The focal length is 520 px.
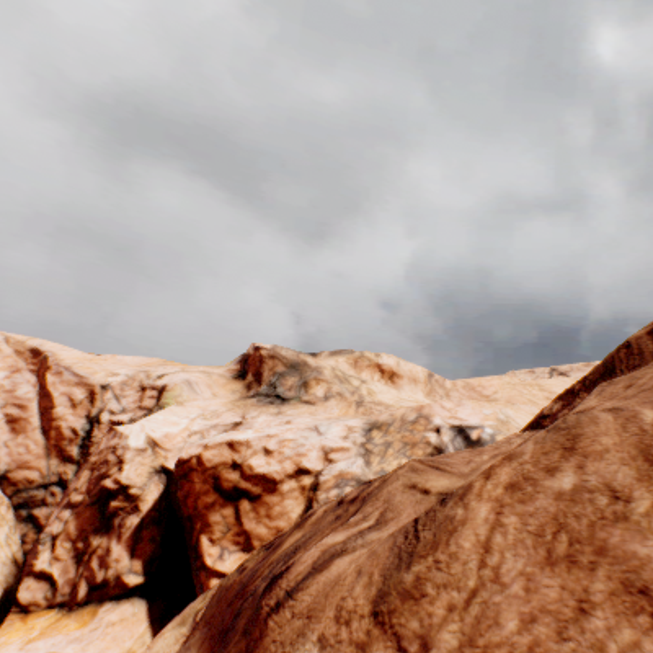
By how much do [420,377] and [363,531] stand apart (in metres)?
36.9

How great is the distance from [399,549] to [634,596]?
2.16 metres

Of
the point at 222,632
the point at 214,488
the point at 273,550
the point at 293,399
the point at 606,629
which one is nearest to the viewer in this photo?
the point at 606,629

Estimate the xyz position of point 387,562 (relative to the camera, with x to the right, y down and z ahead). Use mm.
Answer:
(601, 2285, 4833)

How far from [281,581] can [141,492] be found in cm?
2430

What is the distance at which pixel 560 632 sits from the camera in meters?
3.37

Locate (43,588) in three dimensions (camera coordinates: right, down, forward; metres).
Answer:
(-13.89, 13.15, 26.49)

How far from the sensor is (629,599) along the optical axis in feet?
11.2

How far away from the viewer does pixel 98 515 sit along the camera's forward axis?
89.7 feet

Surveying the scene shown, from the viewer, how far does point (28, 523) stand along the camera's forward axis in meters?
34.6

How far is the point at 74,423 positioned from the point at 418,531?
36.1 meters

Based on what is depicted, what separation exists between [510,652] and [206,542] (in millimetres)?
22734

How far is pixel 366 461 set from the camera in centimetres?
2499

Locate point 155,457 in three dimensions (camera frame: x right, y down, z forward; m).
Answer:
(-9.20, 7.39, 29.23)

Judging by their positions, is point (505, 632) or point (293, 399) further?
point (293, 399)

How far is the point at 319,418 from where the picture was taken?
31.8m

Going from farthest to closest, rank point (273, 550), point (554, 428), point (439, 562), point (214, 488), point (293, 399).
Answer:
point (293, 399) → point (214, 488) → point (273, 550) → point (554, 428) → point (439, 562)

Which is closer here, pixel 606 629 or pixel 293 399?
pixel 606 629

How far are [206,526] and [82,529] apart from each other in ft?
25.5

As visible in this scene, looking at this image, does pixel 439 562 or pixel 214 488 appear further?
pixel 214 488

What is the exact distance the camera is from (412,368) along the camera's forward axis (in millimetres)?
42296

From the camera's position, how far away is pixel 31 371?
39807 mm

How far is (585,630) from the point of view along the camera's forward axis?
3.33 m
